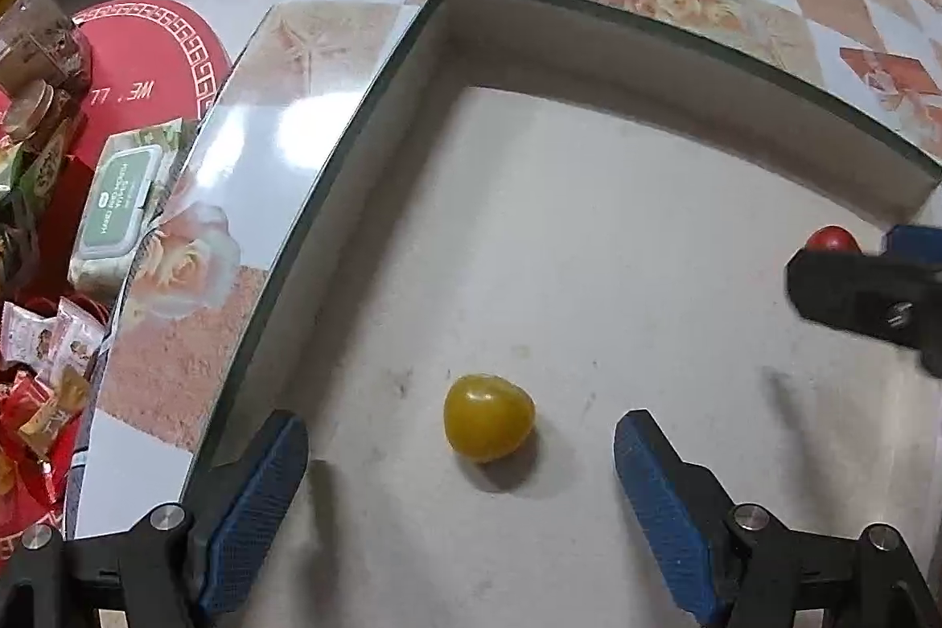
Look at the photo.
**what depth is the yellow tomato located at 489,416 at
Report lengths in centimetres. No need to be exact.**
Maybe 11cm.

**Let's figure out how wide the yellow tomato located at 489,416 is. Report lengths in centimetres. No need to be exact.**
Maybe 2cm.

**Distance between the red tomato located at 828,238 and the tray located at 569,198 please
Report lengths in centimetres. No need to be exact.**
Looks like 9cm.

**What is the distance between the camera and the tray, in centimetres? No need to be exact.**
Maybe 15cm.

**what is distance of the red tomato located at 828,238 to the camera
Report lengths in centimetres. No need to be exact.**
Estimated at 13cm.

